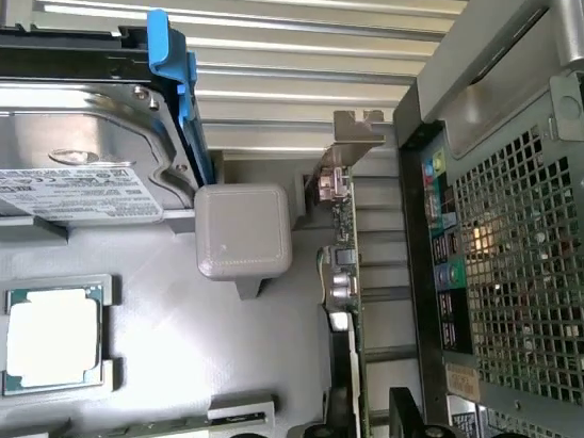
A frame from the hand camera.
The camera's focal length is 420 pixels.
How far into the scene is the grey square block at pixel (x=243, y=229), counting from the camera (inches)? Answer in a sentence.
The depth of the grey square block at pixel (x=243, y=229) is 5.1 inches.
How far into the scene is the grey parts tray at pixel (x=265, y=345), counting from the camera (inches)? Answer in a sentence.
The depth of the grey parts tray at pixel (x=265, y=345) is 10.1 inches.
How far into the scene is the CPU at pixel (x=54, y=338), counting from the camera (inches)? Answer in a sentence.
The depth of the CPU at pixel (x=54, y=338) is 8.8 inches.
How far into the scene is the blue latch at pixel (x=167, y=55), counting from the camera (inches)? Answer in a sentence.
The depth of the blue latch at pixel (x=167, y=55) is 4.6 inches.
